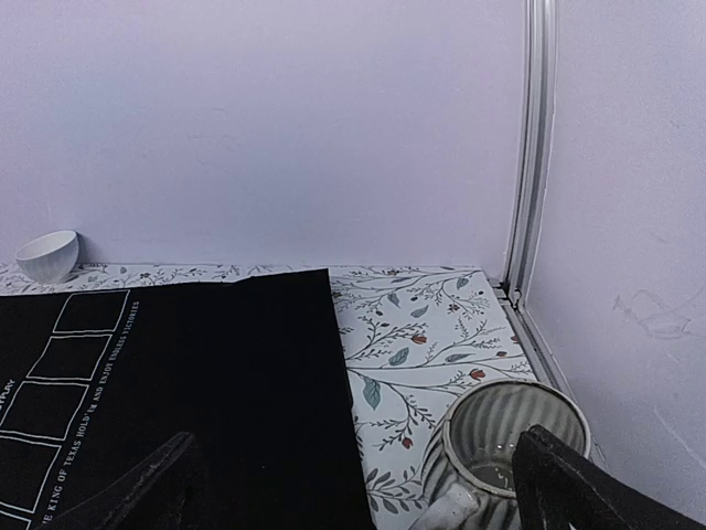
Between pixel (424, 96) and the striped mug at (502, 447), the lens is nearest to the striped mug at (502, 447).
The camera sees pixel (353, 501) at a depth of 211 millimeters.
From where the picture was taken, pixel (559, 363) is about 375 millimeters away.
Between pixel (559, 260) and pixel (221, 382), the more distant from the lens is pixel (559, 260).
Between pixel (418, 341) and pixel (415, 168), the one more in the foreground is pixel (418, 341).
